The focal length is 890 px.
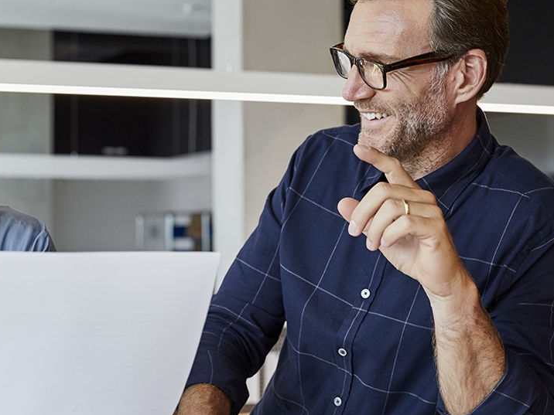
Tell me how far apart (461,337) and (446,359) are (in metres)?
0.04

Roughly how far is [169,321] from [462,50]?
73 cm

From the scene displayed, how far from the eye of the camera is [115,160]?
672 cm

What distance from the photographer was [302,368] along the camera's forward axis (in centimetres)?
147

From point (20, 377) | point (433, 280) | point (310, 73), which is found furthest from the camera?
point (310, 73)

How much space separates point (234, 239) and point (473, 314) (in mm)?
3373

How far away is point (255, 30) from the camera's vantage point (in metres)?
4.34

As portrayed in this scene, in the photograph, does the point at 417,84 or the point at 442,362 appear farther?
the point at 417,84

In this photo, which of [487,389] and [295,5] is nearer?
[487,389]

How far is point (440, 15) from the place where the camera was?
4.60ft

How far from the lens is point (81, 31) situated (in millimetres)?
7207

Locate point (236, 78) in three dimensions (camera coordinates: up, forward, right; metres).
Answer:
(0.36, 2.45, -0.11)

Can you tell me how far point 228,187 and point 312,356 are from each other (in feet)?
10.1

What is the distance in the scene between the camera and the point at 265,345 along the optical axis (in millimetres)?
1565

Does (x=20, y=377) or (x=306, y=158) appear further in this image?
(x=306, y=158)

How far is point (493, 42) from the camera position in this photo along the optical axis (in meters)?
1.48

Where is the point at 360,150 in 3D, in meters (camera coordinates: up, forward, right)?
(0.07, 1.07, 0.10)

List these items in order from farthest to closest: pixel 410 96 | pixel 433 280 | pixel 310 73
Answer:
pixel 310 73
pixel 410 96
pixel 433 280

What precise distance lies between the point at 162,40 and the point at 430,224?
263 inches

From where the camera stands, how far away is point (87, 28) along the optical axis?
719 cm

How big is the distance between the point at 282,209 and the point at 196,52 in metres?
6.16

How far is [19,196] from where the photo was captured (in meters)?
7.24

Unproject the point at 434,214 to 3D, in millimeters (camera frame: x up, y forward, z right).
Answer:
(-8, 1037, 180)
